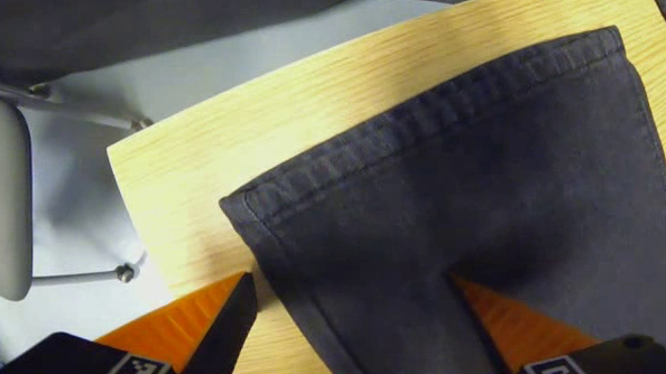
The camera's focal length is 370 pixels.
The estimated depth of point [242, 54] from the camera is 98 cm.
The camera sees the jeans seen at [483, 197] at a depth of 16 cm.
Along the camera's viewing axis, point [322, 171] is 16 cm out.
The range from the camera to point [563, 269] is 16 cm.
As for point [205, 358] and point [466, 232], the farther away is point [466, 232].
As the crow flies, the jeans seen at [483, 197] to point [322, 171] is 8 cm.
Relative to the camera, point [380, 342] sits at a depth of 16 cm.
